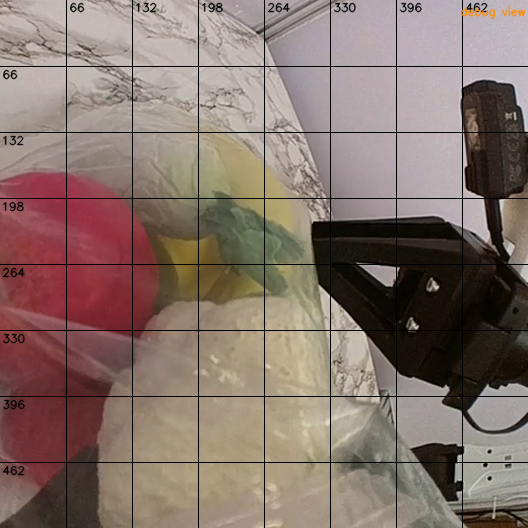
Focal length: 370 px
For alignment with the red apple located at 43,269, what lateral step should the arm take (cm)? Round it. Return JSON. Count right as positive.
{"right_cm": -7}
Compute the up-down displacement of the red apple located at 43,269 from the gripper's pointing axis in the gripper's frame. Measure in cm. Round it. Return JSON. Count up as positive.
{"up_cm": 3}
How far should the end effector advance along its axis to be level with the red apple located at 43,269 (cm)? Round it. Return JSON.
{"result_cm": 6}
